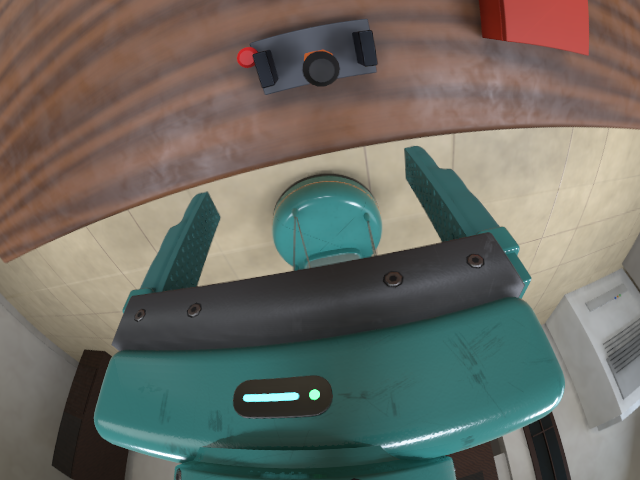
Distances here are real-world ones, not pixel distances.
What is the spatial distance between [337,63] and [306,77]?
0.025 m

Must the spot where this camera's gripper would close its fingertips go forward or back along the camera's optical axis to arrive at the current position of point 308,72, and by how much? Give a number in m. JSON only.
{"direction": "forward", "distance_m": 0.023}

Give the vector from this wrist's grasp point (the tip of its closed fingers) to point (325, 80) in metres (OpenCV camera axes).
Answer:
(0.012, -0.082, 0.026)

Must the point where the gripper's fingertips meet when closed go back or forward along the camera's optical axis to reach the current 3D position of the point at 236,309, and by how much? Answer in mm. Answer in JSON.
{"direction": "back", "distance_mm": 86}

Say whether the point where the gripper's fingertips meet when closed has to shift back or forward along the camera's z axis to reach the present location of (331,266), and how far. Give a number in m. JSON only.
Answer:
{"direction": "back", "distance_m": 0.082}

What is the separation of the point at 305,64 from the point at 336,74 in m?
0.024

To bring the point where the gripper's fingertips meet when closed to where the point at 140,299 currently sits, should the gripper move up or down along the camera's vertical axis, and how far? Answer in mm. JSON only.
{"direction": "down", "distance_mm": 50}

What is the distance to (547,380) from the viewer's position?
0.033m

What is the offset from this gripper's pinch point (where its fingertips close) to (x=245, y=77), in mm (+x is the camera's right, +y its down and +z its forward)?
(-89, -180, 159)

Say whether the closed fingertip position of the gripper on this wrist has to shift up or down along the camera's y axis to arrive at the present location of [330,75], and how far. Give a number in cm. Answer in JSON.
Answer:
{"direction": "up", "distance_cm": 8.5}

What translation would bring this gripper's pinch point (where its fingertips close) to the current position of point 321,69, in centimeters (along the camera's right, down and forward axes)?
(0.9, -8.8, 2.1)

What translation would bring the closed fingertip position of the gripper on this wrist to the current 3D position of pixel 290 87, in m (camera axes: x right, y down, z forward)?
(-0.028, -0.152, 0.148)

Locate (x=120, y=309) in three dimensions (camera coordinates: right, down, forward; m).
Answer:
(-1.796, 0.626, 1.990)

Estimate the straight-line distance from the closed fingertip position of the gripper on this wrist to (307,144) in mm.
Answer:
252

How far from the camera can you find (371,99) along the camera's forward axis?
337 mm

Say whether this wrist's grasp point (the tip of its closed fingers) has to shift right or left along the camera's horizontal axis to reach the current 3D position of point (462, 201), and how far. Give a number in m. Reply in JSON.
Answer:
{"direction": "right", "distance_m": 0.061}

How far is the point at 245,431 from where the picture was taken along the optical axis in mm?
40

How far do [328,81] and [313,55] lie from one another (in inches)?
0.90

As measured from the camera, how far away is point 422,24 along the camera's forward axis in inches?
10.42

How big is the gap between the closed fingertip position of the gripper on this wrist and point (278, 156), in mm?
261
